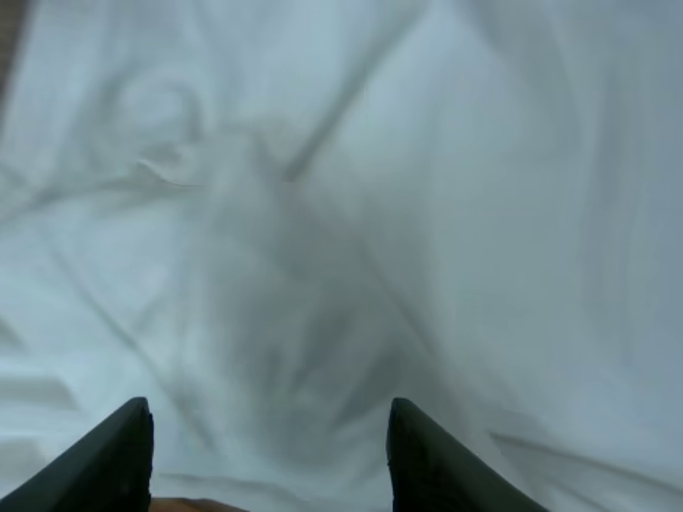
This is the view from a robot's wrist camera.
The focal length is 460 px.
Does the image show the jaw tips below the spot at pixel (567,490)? No.
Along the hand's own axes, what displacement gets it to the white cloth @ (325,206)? From the current fingertip position, the white cloth is reached by moving 17 millimeters to the right, 21 millimeters up and 70 millimeters forward.
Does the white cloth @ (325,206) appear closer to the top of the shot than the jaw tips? Yes.
